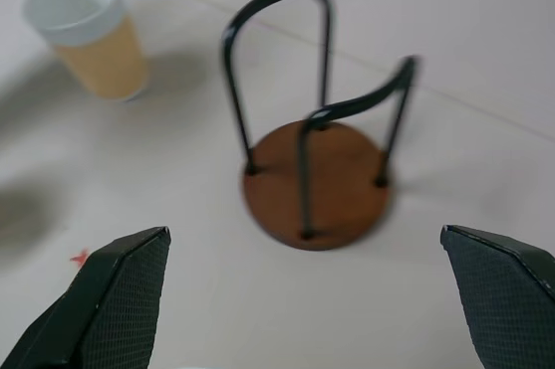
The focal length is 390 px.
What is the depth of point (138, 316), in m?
0.078
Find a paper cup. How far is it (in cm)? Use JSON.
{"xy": [75, 8], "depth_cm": 31.5}
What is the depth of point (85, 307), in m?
0.062
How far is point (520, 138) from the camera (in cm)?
29.0
